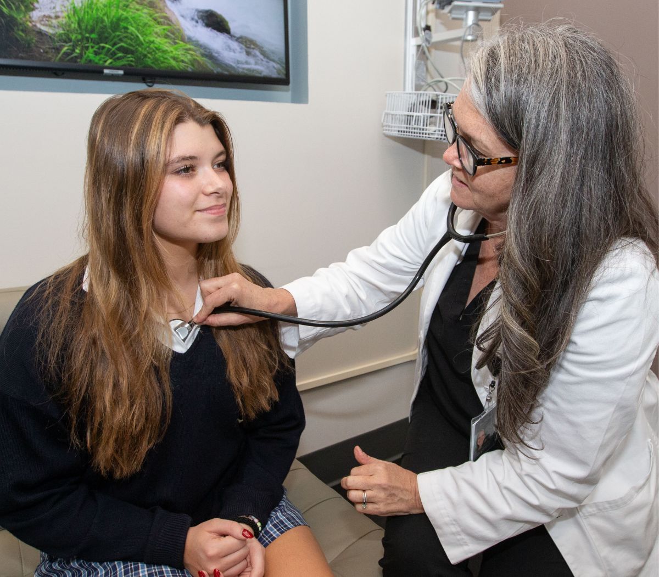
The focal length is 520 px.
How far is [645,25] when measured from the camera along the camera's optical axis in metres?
1.31

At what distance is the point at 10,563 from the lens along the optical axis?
1062 millimetres

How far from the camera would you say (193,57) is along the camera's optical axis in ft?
4.45

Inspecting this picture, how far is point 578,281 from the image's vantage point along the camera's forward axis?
2.67 feet

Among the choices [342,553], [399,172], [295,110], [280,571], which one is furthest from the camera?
[399,172]

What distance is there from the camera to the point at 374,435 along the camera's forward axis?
2033 millimetres

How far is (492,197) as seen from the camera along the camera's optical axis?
2.98 feet

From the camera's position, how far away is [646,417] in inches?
40.8

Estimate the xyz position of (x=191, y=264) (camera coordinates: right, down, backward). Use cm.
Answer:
(-28, -5, -107)

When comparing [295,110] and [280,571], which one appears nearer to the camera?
[280,571]

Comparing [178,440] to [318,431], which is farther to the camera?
[318,431]

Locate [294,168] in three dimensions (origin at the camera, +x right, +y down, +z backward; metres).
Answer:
(-0.11, -0.36, -1.58)

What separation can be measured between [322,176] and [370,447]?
1.05 m

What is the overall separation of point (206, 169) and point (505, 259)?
54 cm

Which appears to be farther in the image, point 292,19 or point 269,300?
point 292,19

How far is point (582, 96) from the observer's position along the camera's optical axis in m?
0.78

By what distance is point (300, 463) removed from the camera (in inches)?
57.1

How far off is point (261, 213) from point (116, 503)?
0.89 m

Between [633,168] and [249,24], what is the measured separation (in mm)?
1051

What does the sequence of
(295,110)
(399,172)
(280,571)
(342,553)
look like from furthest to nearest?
(399,172)
(295,110)
(342,553)
(280,571)

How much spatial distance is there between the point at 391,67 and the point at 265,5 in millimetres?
481

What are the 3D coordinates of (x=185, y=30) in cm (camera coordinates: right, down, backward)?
(-37, -66, -133)

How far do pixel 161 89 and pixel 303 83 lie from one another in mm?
678
